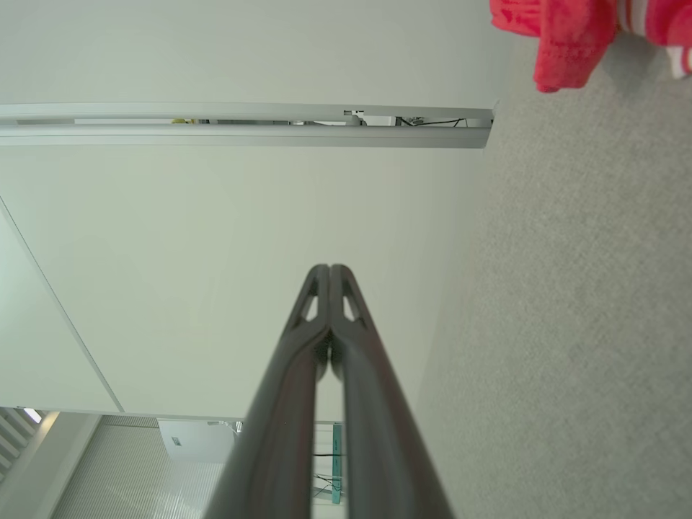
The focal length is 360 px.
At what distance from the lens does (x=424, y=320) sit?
92.4 cm

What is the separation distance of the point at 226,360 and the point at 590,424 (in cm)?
101.8

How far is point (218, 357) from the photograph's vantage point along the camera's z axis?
1042 mm

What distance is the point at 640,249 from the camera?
156 mm

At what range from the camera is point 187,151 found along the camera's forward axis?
67.5 cm

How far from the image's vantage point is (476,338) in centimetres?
34.5

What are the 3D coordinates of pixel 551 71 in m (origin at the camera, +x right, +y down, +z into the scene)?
(0.086, -0.079, 0.147)

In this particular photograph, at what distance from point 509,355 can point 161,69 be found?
2.192ft

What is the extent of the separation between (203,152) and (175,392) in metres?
0.865

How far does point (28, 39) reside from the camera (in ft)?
1.791

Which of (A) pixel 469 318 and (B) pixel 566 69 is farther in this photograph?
(A) pixel 469 318

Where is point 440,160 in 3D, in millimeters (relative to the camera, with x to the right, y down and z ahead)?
(178, -188, 674)

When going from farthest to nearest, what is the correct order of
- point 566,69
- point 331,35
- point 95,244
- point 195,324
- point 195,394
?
point 195,394 → point 195,324 → point 95,244 → point 331,35 → point 566,69

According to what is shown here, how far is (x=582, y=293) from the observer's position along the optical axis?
7.64 inches

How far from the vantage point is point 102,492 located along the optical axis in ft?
8.361

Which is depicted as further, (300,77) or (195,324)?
(195,324)

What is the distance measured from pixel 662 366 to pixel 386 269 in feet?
2.256

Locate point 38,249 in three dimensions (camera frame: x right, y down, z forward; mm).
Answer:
(-751, -25, 822)

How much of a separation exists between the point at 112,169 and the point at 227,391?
764mm

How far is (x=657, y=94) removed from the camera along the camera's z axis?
0.481ft

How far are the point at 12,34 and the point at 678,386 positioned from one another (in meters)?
0.902

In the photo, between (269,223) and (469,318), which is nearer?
(469,318)

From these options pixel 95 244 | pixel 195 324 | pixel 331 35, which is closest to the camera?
pixel 331 35
